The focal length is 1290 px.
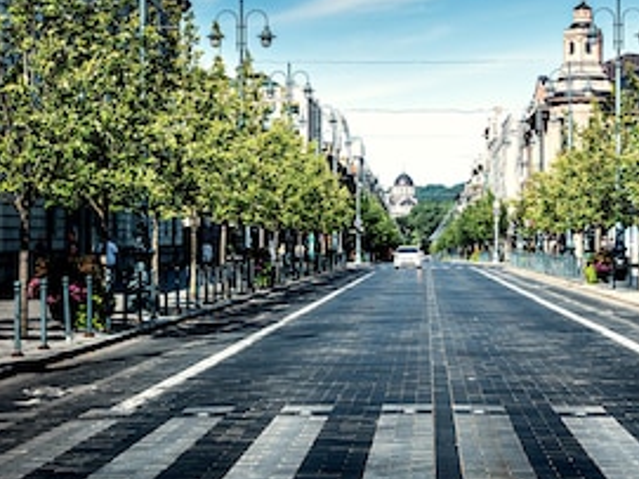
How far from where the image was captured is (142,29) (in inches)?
1121

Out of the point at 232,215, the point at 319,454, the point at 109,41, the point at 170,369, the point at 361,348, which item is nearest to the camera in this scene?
the point at 319,454

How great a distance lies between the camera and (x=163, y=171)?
2977cm

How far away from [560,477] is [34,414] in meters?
6.01

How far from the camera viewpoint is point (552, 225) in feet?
221

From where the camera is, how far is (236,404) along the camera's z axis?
13.4 m

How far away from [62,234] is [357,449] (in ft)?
132

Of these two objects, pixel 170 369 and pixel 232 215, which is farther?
pixel 232 215

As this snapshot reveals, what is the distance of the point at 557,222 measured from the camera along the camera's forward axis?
6519 centimetres

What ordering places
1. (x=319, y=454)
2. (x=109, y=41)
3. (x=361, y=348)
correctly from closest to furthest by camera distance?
(x=319, y=454) < (x=361, y=348) < (x=109, y=41)

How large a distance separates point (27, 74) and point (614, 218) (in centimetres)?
2944

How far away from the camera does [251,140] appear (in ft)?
144

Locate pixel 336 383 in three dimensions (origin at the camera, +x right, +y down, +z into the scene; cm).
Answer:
(20, 170, 1544)

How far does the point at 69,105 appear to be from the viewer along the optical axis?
2301cm

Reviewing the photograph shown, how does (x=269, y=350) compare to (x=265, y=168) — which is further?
(x=265, y=168)

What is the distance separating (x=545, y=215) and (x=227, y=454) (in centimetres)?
6003

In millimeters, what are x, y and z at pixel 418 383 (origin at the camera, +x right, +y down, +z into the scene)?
(1177, 1700, 15387)

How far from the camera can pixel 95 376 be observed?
16891 mm

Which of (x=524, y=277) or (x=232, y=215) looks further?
(x=524, y=277)

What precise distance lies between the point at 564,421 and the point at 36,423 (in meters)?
4.92

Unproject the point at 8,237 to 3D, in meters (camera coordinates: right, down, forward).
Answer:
(-9.94, -0.10, 42.15)

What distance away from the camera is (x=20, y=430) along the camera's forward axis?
1187 cm

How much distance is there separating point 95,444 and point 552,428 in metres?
3.98
